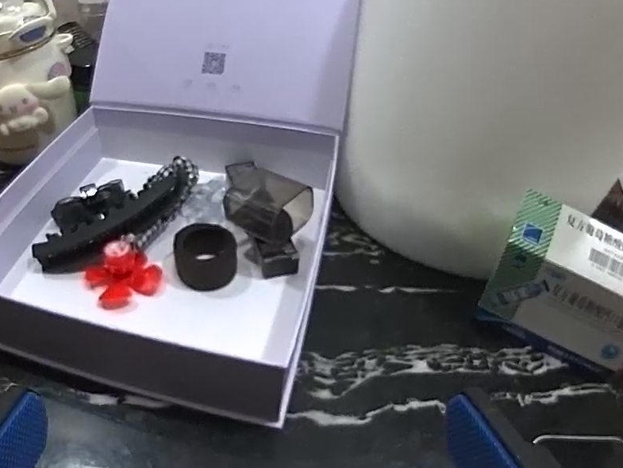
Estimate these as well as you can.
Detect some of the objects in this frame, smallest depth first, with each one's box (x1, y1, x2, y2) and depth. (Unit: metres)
- red flower hair clip: [83, 240, 163, 309], 0.319 m
- black ring: [174, 223, 237, 292], 0.345 m

